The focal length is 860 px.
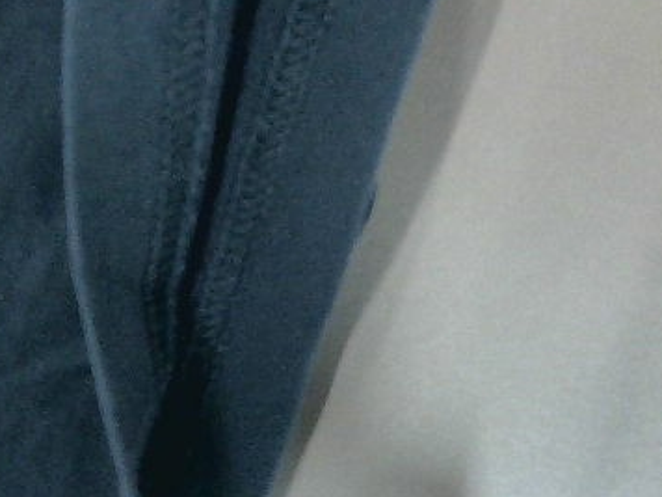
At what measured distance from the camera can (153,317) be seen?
17.3cm

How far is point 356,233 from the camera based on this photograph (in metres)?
0.180

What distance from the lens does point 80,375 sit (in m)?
0.174

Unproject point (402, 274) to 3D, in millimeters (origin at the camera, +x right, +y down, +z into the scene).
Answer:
(15, 6, 186)

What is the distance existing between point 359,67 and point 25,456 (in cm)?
10.6

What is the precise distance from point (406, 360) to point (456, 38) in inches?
2.87

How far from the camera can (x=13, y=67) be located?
7.11 inches

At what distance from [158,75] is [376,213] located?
5.4 centimetres

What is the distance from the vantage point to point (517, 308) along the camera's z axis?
0.188 m

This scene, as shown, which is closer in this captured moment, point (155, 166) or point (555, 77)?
point (155, 166)

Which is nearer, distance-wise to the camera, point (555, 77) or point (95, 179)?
point (95, 179)

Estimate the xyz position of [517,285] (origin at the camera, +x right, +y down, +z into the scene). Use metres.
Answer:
(0.041, 0.008, 0.189)

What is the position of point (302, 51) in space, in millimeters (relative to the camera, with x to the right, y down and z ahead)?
(-6, -41, 181)

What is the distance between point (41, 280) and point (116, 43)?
51 mm

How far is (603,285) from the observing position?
0.625 ft

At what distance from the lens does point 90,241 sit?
17.4 centimetres

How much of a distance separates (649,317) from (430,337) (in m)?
0.049

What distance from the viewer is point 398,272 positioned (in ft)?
0.611

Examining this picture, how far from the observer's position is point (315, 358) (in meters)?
0.177

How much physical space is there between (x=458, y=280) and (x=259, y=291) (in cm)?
4.4
